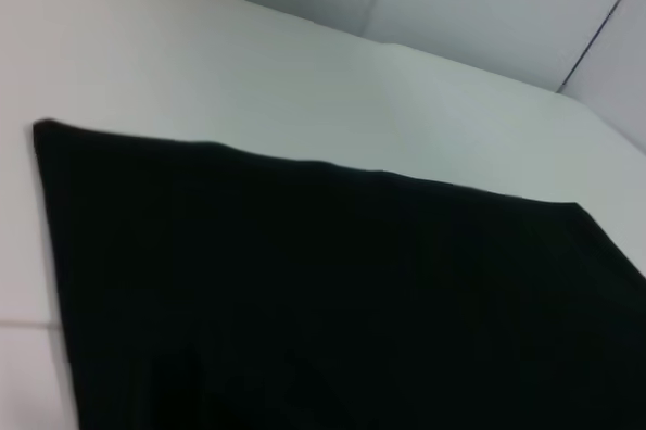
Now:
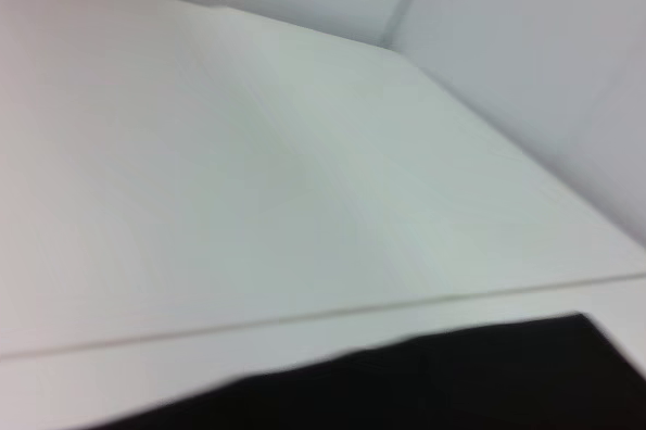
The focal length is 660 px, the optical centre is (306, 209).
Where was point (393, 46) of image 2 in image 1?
[567, 92]
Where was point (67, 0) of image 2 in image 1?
[246, 25]
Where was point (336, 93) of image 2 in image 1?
[505, 131]
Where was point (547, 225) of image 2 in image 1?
out of view
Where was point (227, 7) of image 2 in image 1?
[396, 43]
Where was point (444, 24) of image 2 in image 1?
[630, 70]
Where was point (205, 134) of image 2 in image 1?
[368, 154]
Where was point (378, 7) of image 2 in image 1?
[555, 50]
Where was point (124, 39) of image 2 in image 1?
[295, 63]
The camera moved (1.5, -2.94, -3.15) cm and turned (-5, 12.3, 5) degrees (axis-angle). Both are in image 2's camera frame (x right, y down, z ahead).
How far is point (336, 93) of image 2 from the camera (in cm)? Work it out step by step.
Match in image 1: (505, 131)
Lens distortion: small
Without the rotation = (505, 131) rotated by (5, -12.3, -5) degrees = (350, 65)
Shift in y = 65 - 93 = -28 px
Pixels from centre = 65 - 209 = -144 px
Depth = (focal length × move down - pixels from centre × move ahead) / shift = (660 × (-2.94) - (-144) × (-3.15)) / (-28) = (-1940.4 - 453.6) / (-28) = -2394 / (-28) = 85.5 cm
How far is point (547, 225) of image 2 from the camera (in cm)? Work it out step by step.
Match in image 1: out of view, so can't triangulate
Estimated depth ≈ 80.4 cm
